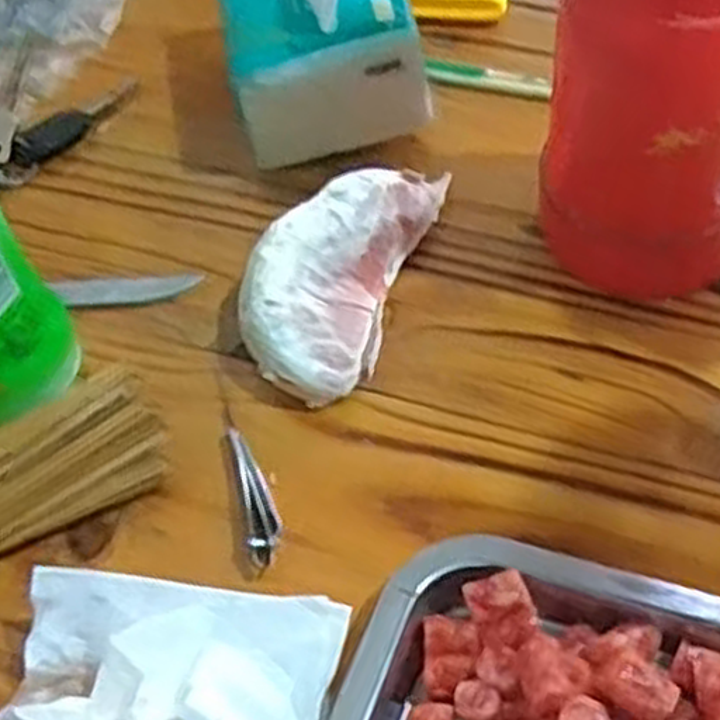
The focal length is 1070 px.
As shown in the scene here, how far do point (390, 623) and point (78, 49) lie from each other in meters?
0.409

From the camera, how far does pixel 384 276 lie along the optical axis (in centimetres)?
48.0

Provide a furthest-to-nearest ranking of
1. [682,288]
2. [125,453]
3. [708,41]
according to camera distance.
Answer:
[682,288], [125,453], [708,41]

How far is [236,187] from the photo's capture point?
54.3 centimetres

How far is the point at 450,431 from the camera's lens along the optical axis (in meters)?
0.439

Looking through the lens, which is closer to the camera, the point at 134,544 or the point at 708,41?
the point at 708,41

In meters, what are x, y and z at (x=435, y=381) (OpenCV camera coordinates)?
(0.032, 0.009, 0.453)

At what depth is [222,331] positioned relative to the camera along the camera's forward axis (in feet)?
1.587

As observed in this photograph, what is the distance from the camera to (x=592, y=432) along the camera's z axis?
0.431m

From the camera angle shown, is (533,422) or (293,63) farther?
(293,63)

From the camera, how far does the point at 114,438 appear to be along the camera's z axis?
1.365 feet

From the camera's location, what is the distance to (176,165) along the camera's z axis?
560 millimetres

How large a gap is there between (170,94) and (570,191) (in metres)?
0.253

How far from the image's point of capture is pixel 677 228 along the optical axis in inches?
17.48

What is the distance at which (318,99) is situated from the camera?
0.514 m

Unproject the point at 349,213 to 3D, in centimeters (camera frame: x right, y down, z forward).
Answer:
(-0.4, -6.5, 47.6)

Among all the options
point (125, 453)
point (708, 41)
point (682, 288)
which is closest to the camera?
point (708, 41)

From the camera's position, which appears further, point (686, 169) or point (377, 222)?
point (377, 222)

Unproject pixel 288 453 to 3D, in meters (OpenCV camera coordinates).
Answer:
(-0.029, 0.038, 0.435)

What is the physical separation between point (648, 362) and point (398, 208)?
0.132 metres

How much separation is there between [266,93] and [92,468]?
200 millimetres

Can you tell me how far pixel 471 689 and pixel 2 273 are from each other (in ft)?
0.761

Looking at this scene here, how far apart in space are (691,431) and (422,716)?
0.554ft
